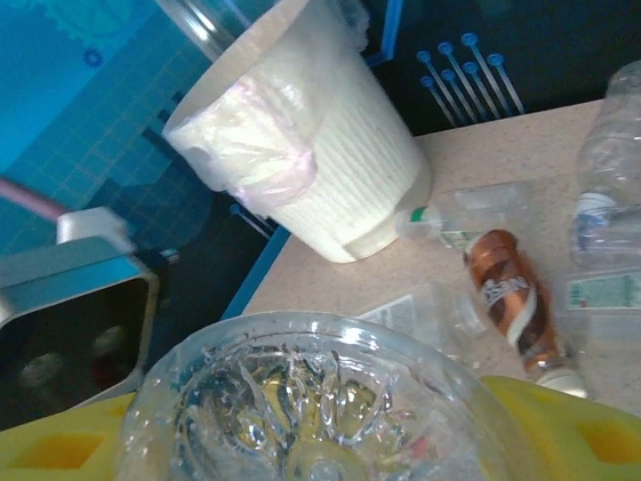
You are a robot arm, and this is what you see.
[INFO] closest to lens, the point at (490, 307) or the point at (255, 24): point at (490, 307)
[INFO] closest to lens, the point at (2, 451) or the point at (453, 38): point at (2, 451)
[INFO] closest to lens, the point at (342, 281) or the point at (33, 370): point at (33, 370)
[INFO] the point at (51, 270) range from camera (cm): 11.2
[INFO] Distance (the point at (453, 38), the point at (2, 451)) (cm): 63.2
